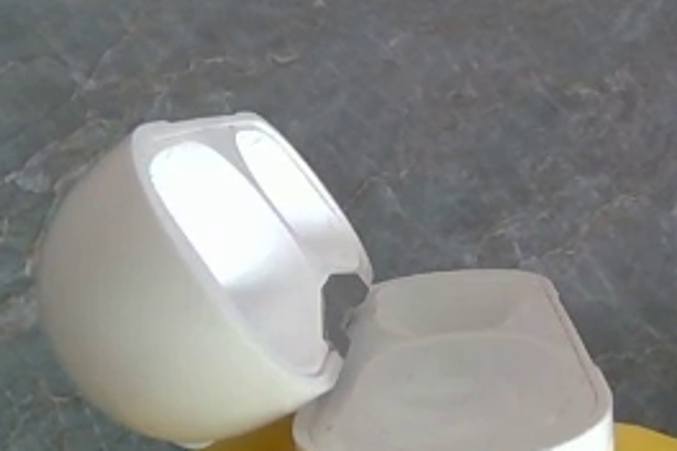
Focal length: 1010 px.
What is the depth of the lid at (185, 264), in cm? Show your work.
Physical span ~ 2.1 cm
Edges: (109, 155), (288, 411)
Span in pixels = sqrt((288 - 109)**2 + (411 - 155)**2) = 312 px
Depth = focal length * physical span / span in pixels = 1010 * 2.1 / 312 = 6.8 cm
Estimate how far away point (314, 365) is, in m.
0.071
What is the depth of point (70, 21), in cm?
37.3
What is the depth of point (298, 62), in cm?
42.5
